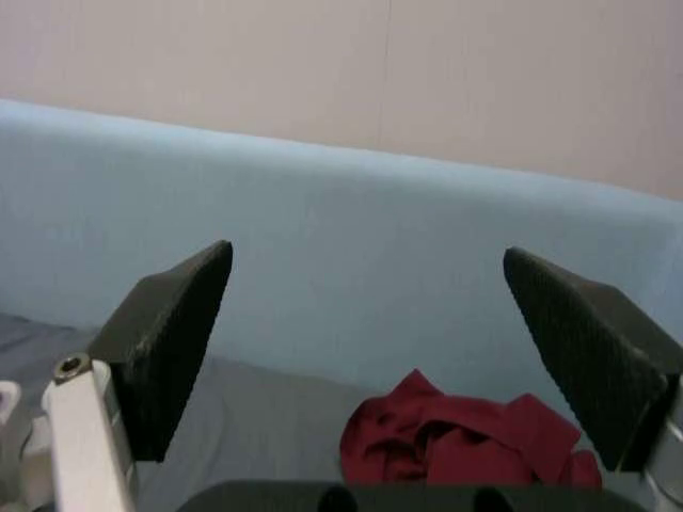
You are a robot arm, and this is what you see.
From where this photo was taken, how far away is the point at [297, 52]? No need to be exact. Don't use digits.
Seventy-seven centimetres.
What's the camera's distance to the point at [429, 162]? No need to be exact. Don't use digits.
Seventy-two centimetres.
Distance of the point at [505, 331] from the lens? No need to be exact. Don't use digits.
Seventy-two centimetres.
Say how far the point at [444, 84] is from the point at [638, 373]. No need to be exact. Don't use digits.
Seventy-eight centimetres.
What distance is the point at [358, 99] from the camera at? No need to be exact. Don't use digits.
Seventy-nine centimetres.
Which one's nearer, the point at [391, 269] or the point at [638, 373]?
The point at [638, 373].
Could you work out the distance between the point at [297, 52] and the point at [505, 331]? No need to be exact. Don't use digits.
Sixty-four centimetres.
